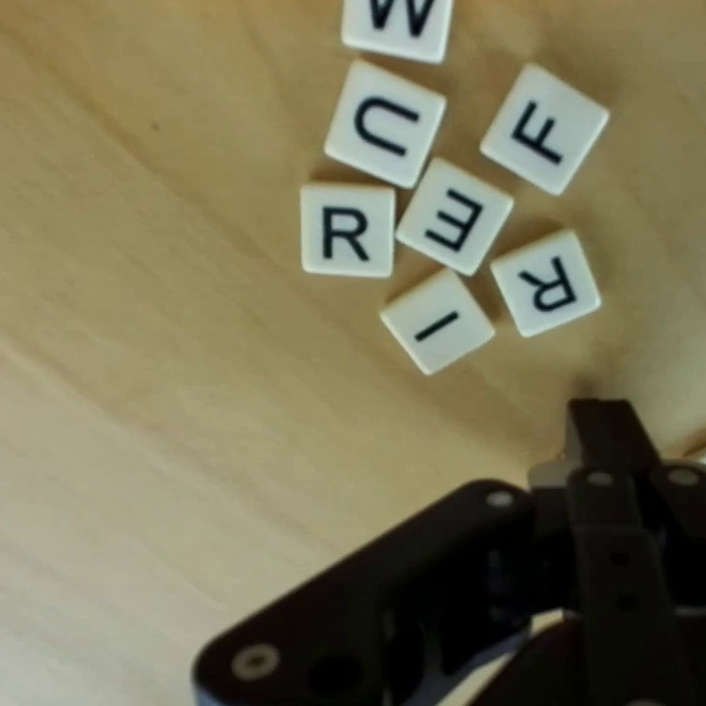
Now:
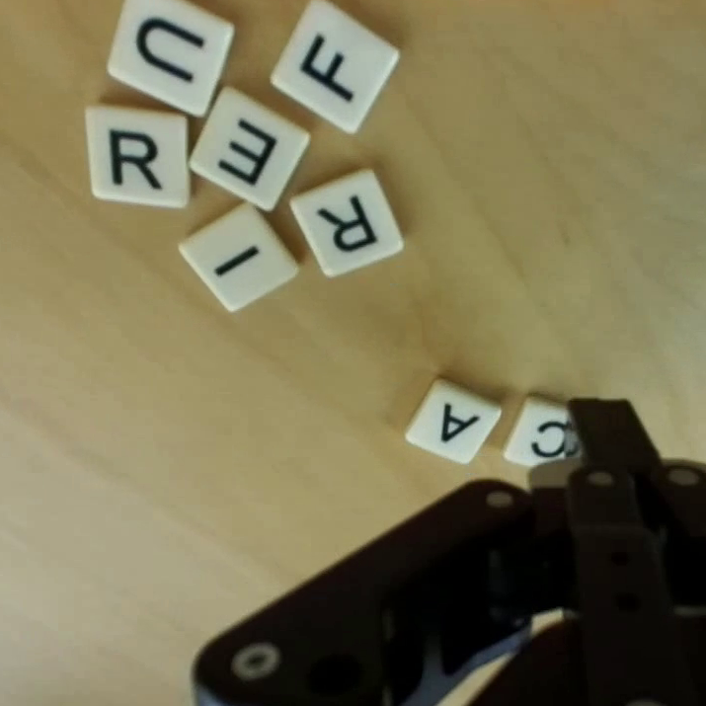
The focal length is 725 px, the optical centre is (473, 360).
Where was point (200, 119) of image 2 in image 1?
[409, 191]
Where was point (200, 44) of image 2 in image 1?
[415, 119]
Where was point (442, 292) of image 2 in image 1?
[635, 345]
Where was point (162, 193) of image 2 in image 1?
[369, 264]
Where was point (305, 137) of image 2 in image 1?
[510, 202]
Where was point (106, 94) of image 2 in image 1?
[320, 172]
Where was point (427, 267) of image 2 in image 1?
[622, 322]
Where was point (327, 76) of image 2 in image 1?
[537, 141]
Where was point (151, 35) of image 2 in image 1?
[369, 113]
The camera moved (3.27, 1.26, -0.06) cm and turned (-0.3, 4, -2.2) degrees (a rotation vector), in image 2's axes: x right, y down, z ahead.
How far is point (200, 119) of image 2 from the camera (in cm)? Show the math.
In image 1: (409, 191)
Lens distortion: small
Corrected for the turn = (409, 191) rotated by (0.3, -4, 2.2) degrees = (364, 182)
Disparity in x = 364 − 200 = 164 px
Pixels from centre = 364 − 473 = -109 px
Depth = (focal length × move right − pixels from centre × move ahead) / disparity = (725 × 3.27 − (-109) × (-0.06)) / 164 = (2370.75 − 6.54) / 164 = 2364.21 / 164 = 14.4 cm
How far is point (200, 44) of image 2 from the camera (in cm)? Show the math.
In image 1: (415, 119)
Lens distortion: small
Corrected for the turn = (415, 119) rotated by (0.3, -4, 2.2) degrees = (373, 110)
Disparity in x = 373 − 200 = 173 px
Pixels from centre = 373 − 473 = -100 px
Depth = (focal length × move right − pixels from centre × move ahead) / disparity = (725 × 3.27 − (-100) × (-0.06)) / 173 = (2370.75 − 6) / 173 = 2364.75 / 173 = 13.7 cm
